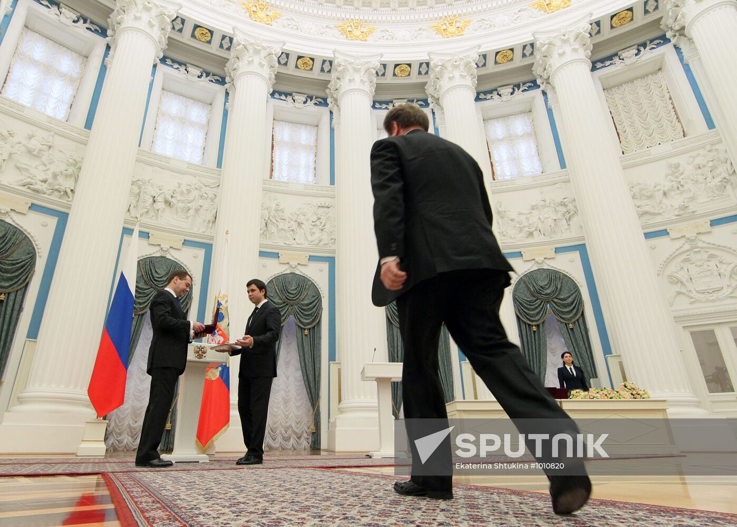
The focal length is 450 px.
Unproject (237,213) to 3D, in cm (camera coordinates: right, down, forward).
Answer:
(-246, -94, 849)

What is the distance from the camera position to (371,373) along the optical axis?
16.1ft

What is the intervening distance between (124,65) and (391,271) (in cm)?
874

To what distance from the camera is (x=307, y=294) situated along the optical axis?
945 cm

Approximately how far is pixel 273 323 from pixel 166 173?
21.6ft

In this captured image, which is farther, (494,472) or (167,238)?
(167,238)

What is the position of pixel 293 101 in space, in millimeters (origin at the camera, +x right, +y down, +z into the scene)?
(-1895, -4090, 11422)

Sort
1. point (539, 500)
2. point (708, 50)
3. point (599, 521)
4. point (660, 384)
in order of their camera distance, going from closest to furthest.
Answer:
point (599, 521)
point (539, 500)
point (660, 384)
point (708, 50)

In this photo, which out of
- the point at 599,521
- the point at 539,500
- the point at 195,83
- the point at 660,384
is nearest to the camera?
the point at 599,521

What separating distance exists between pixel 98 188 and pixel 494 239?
290 inches

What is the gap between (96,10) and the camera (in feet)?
30.3

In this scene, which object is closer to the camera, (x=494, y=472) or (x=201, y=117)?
(x=494, y=472)

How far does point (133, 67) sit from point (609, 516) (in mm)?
9501

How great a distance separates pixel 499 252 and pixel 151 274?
8.07 meters

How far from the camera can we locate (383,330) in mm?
8305

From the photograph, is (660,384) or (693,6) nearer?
(660,384)

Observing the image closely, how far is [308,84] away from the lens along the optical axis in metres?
11.4

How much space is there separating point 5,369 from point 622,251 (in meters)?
10.1

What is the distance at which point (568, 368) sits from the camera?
706 centimetres

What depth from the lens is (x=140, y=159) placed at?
899 centimetres

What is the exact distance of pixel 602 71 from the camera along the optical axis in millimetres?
10711

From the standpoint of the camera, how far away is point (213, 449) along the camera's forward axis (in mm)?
5473

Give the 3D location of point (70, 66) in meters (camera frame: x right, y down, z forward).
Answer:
(-6.03, -3.99, 9.18)
